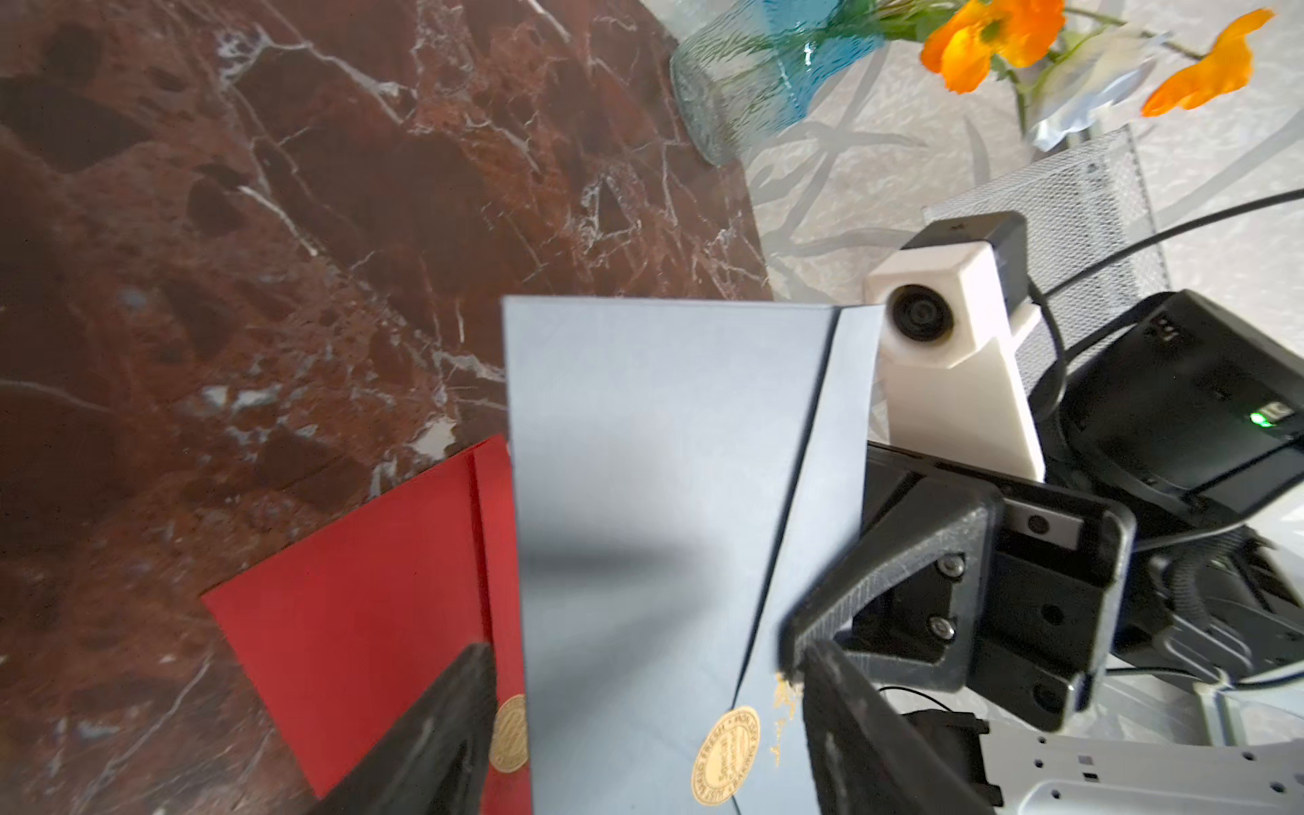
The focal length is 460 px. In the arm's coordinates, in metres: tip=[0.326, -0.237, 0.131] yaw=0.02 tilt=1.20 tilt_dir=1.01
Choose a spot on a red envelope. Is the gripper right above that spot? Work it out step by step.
Red envelope: pixel (350, 618)
Spot straight below the gripper: (627, 662)
Gap right in the image ≈ -0.009 m
Gap up in the image ≈ 0.009 m
Image right, in the arm's axes = (cos(yaw), sin(yaw)) = (cos(0.02), sin(0.02)) = (1.000, 0.020)
Image up, in the arm's axes = (-sin(yaw), cos(yaw)) = (-0.020, 1.000)
Move = gap right × image right + gap up × image up = -0.009 × (1.000, 0.020) + 0.009 × (-0.020, 1.000) = (-0.009, 0.009) m
New position = tip + move = (0.326, -0.237) + (-0.009, 0.009) = (0.317, -0.228) m
Length of the move = √((-0.009)² + 0.009²) = 0.013 m
Lined up (within 0.02 m)? 0.013 < 0.02, so yes
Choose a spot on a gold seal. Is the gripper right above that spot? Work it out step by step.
Gold seal: pixel (509, 748)
Spot straight below the gripper: (627, 662)
Gap right in the image ≈ 0.066 m (measured parallel to the ground, though from here the point appears left of the landing spot)
Gap up in the image ≈ -0.037 m
Image right, in the arm's axes = (cos(yaw), sin(yaw)) = (cos(0.02), sin(0.02)) = (1.000, 0.020)
Image up, in the arm's axes = (-sin(yaw), cos(yaw)) = (-0.020, 1.000)
Move = gap right × image right + gap up × image up = 0.066 × (1.000, 0.020) + (-0.037) × (-0.020, 1.000) = (0.067, -0.036) m
New position = tip + move = (0.326, -0.237) + (0.067, -0.036) = (0.393, -0.273) m
Length of the move = √(0.067² + (-0.036)²) = 0.076 m
Lined up (within 0.02 m)? 0.076 ≥ 0.02, so no
